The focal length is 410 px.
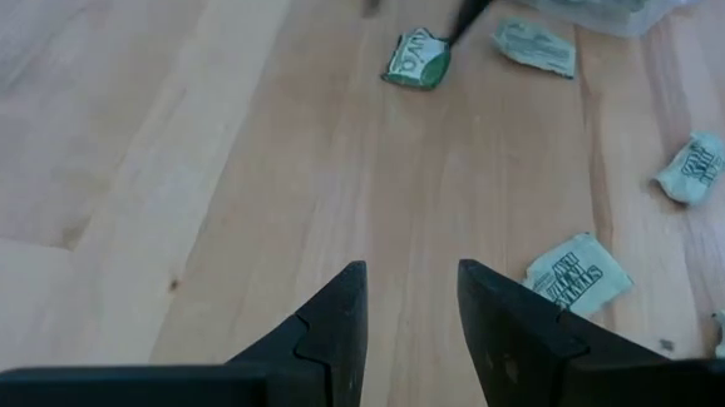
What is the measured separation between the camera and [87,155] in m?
0.190

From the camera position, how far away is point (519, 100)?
0.232 m

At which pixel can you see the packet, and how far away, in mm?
(415,59), 229 mm

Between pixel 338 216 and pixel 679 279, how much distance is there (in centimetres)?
16.7

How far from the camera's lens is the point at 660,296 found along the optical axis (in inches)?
7.33

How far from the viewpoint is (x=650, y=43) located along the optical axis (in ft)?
0.881

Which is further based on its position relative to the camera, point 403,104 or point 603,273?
point 403,104

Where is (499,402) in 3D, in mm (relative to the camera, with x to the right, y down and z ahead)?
(27, 40, 80)

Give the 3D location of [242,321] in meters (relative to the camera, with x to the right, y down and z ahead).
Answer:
(-0.048, 0.048, 0.165)

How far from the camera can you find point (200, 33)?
9.10 inches

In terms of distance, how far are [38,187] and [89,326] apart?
2.77 inches

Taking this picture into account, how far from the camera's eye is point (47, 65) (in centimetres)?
21.0

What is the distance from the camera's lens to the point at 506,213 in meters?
0.199

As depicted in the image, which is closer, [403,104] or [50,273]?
[50,273]

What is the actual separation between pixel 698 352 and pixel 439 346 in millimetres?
118

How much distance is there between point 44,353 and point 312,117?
150 millimetres

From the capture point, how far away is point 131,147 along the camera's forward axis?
0.637 feet
